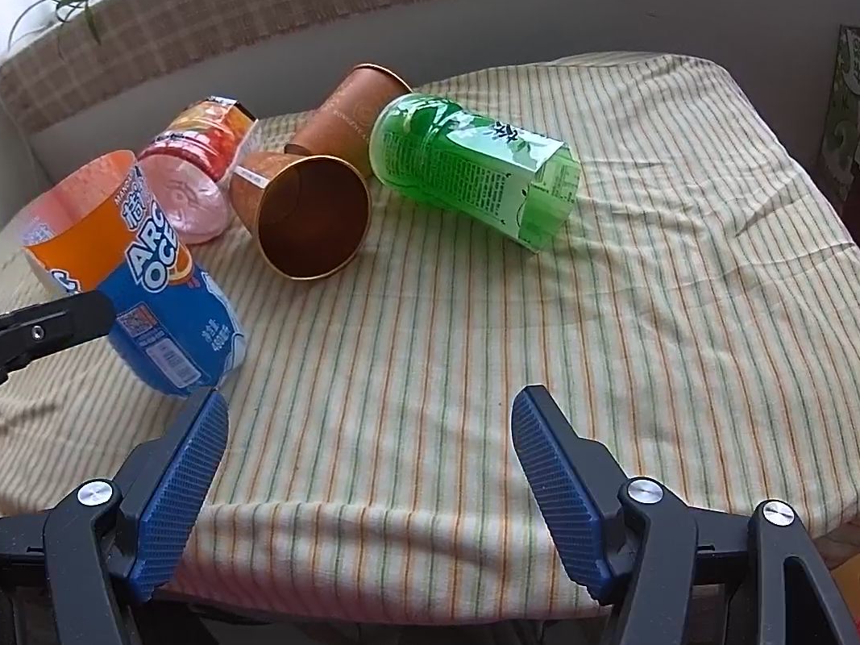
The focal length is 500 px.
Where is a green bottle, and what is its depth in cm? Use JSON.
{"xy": [516, 179], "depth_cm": 23.2}
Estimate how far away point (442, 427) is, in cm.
20.6
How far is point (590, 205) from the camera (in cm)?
27.1
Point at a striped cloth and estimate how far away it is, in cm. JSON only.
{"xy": [704, 318], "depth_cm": 19.8}
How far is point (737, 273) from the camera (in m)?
0.204
